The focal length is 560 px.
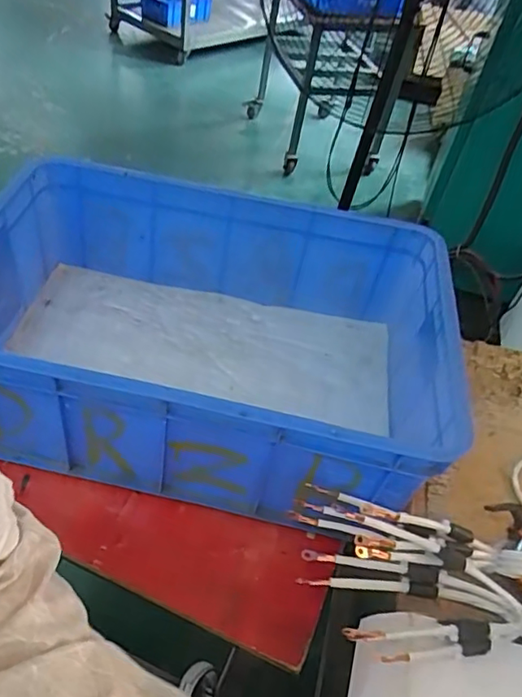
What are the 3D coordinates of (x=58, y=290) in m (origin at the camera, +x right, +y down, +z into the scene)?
(-0.332, -0.095, 0.895)

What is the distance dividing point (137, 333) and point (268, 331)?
0.209m

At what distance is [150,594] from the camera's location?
1.971 feet

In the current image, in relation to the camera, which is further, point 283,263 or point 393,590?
point 283,263

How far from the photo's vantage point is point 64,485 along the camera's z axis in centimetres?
65.5

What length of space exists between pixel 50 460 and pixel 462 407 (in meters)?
0.479

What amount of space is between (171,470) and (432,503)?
31.6cm

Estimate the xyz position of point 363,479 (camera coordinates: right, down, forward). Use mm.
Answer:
(105, 138, 593)

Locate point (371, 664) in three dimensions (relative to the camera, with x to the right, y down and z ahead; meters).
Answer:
(0.099, 0.286, 0.497)

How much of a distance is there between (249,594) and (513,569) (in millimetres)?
276

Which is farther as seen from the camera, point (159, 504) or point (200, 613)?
point (159, 504)

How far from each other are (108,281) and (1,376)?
388 millimetres

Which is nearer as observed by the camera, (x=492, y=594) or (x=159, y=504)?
(x=492, y=594)

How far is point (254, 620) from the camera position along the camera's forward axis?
0.595 metres

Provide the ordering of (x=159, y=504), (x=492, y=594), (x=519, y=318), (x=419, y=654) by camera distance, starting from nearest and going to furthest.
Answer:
(x=419, y=654) < (x=492, y=594) < (x=159, y=504) < (x=519, y=318)

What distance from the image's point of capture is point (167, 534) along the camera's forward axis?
2.113 feet

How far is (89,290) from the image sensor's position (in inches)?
35.70

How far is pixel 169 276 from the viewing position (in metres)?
0.948

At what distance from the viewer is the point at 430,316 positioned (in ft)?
2.482

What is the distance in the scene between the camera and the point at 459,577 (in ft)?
1.852

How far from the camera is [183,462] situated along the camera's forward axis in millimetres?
635

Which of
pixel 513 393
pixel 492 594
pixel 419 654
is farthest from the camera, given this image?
pixel 513 393

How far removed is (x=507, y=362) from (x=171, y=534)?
0.554 metres
